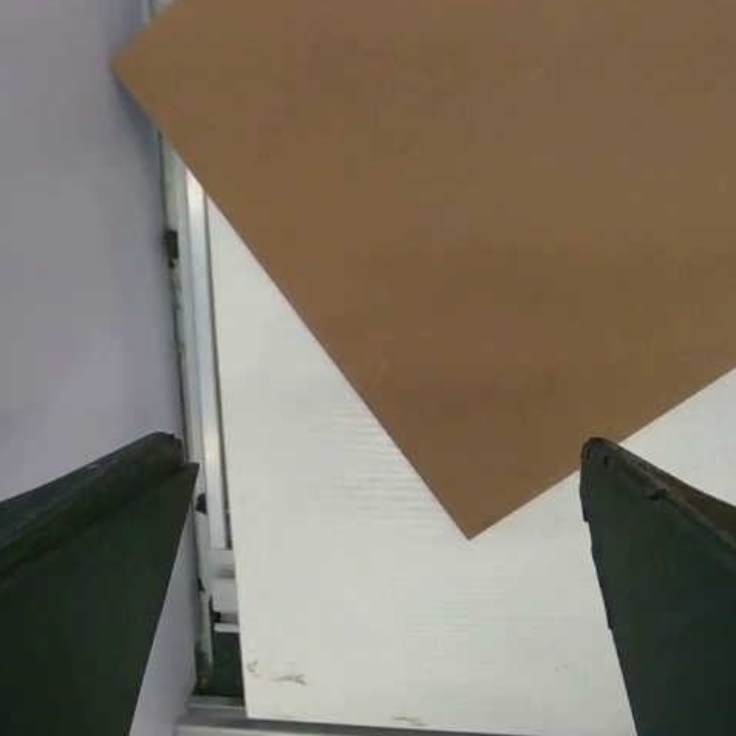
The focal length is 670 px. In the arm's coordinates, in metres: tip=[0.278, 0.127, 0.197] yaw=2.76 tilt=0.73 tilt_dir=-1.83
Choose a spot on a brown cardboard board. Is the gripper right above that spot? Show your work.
Brown cardboard board: at (554, 190)
Spot straight below the gripper: (440, 345)
Gap right in the image ≈ 0.054 m
Gap up in the image ≈ 0.075 m
Image right, in the arm's axes = (cos(yaw), sin(yaw)) = (cos(2.76), sin(2.76)) = (-0.928, 0.372)
Image up, in the arm's axes = (-sin(yaw), cos(yaw)) = (-0.372, -0.928)
Move = gap right * image right + gap up * image up = 0.054 * (-0.928, 0.372) + 0.075 * (-0.372, -0.928) = (-0.078, -0.050) m
Target = tip + move = (0.278, 0.127) + (-0.078, -0.050) = (0.200, 0.077) m
Distance to move = sqrt((-0.078)^2 + (-0.050)^2) = 0.093 m
Lined up (within 0.02 m)? 0.093 >= 0.02, so no
